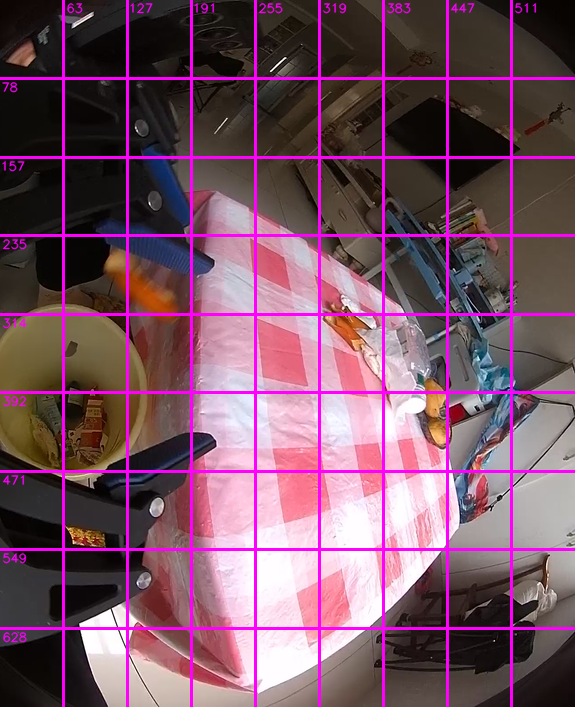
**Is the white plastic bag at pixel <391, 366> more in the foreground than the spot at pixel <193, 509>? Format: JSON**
{"estimate": false}

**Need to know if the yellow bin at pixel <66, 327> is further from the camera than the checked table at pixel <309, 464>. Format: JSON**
{"estimate": true}

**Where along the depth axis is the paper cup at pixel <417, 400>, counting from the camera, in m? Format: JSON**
{"estimate_m": 0.325}

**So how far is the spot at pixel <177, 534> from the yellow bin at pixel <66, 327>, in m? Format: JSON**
{"estimate_m": 0.316}

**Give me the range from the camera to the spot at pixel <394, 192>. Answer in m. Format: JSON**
{"estimate_m": 1.761}

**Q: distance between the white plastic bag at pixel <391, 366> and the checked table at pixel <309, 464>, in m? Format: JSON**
{"estimate_m": 0.168}

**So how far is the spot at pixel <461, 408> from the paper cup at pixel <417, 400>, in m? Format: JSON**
{"estimate_m": 0.964}

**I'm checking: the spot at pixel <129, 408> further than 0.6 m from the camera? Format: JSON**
{"estimate": false}

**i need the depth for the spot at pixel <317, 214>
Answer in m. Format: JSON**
{"estimate_m": 1.952}

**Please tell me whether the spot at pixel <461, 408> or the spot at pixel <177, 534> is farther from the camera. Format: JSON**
{"estimate": "spot at pixel <461, 408>"}

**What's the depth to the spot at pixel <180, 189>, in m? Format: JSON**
{"estimate_m": 0.146}

